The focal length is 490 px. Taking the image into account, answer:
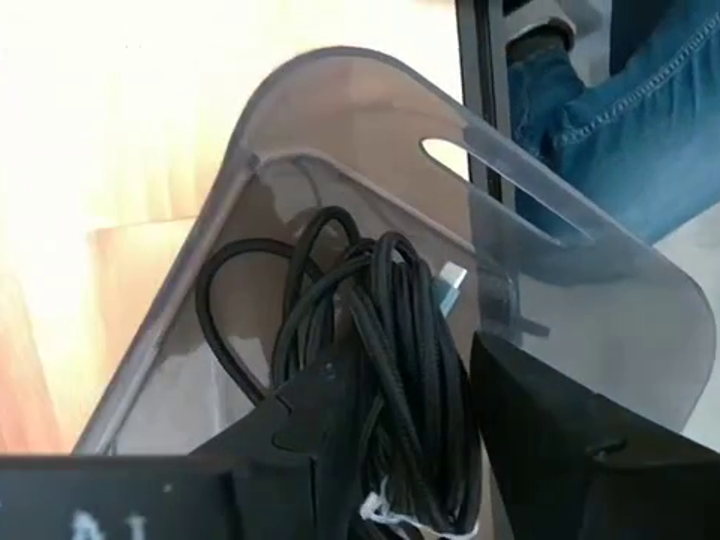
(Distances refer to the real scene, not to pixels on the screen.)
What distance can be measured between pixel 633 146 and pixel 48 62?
17.14 inches

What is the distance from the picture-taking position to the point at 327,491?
2.67 inches

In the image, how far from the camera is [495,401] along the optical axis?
0.09 meters

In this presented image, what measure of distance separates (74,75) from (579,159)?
1.288 feet

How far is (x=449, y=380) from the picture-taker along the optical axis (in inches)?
3.89

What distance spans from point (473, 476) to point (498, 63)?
0.528 feet

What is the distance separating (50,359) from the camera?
0.16 metres

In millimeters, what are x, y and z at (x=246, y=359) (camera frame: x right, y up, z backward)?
(-42, -34, -183)

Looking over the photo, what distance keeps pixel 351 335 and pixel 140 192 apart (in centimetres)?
10.3

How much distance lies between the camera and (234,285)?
17.9 cm

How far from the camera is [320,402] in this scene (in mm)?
71

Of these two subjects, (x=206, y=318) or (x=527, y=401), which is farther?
(x=206, y=318)

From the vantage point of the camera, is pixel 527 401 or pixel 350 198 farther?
pixel 350 198

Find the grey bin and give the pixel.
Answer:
(593, 285)

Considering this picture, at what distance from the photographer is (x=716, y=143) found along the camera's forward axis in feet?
1.45

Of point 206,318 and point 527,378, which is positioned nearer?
point 527,378

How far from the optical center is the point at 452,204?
7.87 inches

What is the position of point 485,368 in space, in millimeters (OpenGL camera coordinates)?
(24, -19, -93)
